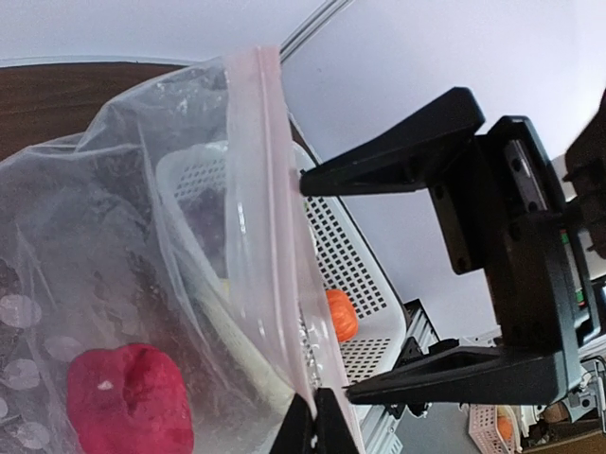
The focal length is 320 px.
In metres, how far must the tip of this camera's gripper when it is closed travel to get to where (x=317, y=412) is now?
0.017

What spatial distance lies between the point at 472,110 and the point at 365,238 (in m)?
0.655

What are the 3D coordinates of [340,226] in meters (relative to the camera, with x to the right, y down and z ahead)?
(0.044, -0.015, 0.473)

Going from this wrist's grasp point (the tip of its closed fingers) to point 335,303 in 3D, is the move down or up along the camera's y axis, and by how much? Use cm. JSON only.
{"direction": "down", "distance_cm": 3.8}

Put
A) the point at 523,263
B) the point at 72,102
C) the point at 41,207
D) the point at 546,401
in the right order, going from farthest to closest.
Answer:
the point at 72,102, the point at 41,207, the point at 523,263, the point at 546,401

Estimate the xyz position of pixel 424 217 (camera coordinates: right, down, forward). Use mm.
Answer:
(254, -44, 679)

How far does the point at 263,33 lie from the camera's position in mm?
612

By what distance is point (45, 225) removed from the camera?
241mm

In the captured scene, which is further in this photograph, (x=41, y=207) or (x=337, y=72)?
(x=337, y=72)

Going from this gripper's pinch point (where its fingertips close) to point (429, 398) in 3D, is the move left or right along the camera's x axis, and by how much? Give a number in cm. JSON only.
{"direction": "right", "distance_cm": 3.9}

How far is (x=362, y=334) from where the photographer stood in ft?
1.571

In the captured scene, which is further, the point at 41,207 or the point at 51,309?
the point at 41,207

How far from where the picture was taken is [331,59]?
66.8 centimetres

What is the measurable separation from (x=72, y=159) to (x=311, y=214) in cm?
33.9

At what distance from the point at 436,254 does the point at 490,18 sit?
54.2cm

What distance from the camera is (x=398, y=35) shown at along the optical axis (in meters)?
0.580

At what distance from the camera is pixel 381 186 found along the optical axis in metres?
0.146

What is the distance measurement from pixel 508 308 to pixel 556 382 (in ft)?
0.137

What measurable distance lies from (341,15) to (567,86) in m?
0.523

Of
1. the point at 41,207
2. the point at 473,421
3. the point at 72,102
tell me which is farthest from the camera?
the point at 473,421

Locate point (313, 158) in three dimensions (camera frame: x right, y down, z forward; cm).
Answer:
(0.7, -18.3, 72.7)

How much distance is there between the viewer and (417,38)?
563 millimetres

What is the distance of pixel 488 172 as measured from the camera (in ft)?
0.400

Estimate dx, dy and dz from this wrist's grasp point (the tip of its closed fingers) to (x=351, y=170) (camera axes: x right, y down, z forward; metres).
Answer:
(0.015, -0.079, 0.028)

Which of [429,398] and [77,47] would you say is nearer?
[429,398]

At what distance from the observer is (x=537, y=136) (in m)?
0.106

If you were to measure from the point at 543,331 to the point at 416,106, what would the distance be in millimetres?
625
